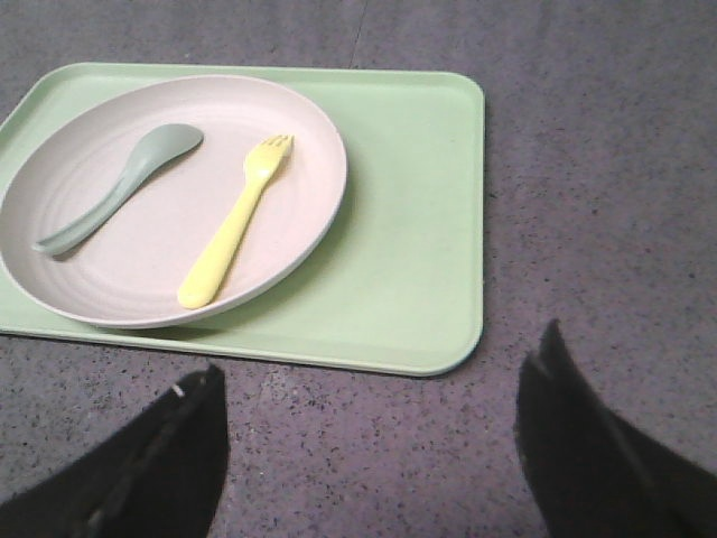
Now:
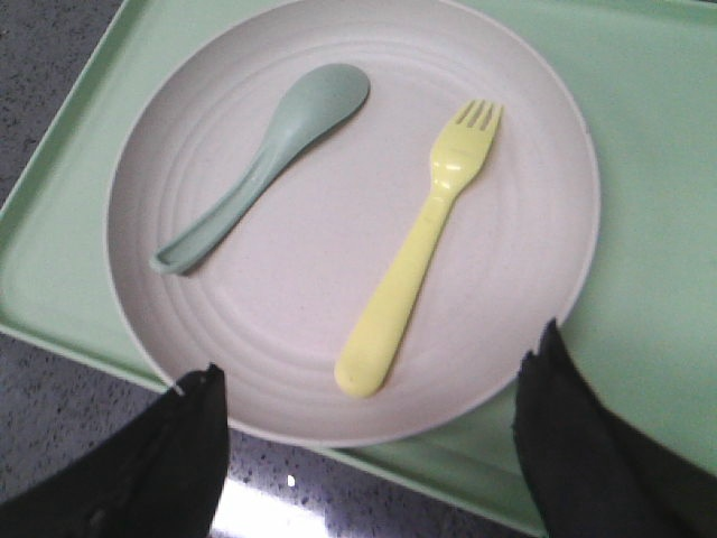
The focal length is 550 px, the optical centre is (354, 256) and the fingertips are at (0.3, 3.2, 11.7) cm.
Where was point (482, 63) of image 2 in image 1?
[277, 112]
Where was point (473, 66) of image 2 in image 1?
[272, 115]
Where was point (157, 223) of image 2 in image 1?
[39, 229]
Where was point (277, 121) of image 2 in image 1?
[133, 157]
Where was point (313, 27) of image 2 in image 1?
[160, 103]
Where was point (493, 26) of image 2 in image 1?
[281, 89]
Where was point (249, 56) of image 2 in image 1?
[113, 123]
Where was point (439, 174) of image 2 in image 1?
[252, 175]
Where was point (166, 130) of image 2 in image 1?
[48, 172]
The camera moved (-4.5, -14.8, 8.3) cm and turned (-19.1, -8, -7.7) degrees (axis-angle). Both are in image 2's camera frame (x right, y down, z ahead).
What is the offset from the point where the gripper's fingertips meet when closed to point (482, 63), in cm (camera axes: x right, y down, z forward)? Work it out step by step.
Same point in image 1: (277, 112)
Lens distortion: small
Corrected for the turn = (277, 112) rotated by (19.1, 8, 7.7) degrees = (385, -115)
Disparity in y = -115 - 63 = -178 px
Pixels from centre = -115 - 256 = -371 px
Depth = (focal length * move down - pixels from centre * move ahead) / disparity = (550 * (-14.8) - (-371) * 8.3) / (-178) = (-8140 - (-3079.3)) / (-178) = -5060.7 / (-178) = 28.4 cm
Right of the camera = (x - centre x) * depth / focal length = (482 - 354) * 28.4 / 550 = 6.6 cm
Down from the camera = (y - centre y) * depth / focal length = (63 - 256) * 28.4 / 550 = -10.0 cm
Offset = (right, down, depth) - fingertips = (6.6, -10.0, 28.4) - (0.3, 3.2, 11.7) = (6.3, -13.2, 16.7) cm
Between the fingers? no
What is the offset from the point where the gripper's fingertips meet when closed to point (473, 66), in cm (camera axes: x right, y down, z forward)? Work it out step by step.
Same point in image 1: (272, 115)
Lens distortion: small
Corrected for the turn = (272, 115) rotated by (19.1, 8, 7.7) degrees = (379, -111)
Disparity in y = -111 - 66 = -177 px
Pixels from centre = -111 - 256 = -367 px
Depth = (focal length * move down - pixels from centre * move ahead) / disparity = (550 * (-14.8) - (-367) * 8.3) / (-177) = (-8140 - (-3046.1)) / (-177) = -5093.9 / (-177) = 28.8 cm
Right of the camera ~ 6.1 cm
Down from the camera ~ -9.8 cm
Offset = (right, down, depth) - fingertips = (6.1, -9.8, 28.8) - (0.3, 3.2, 11.7) = (5.8, -13.0, 17.1) cm
Between the fingers? no
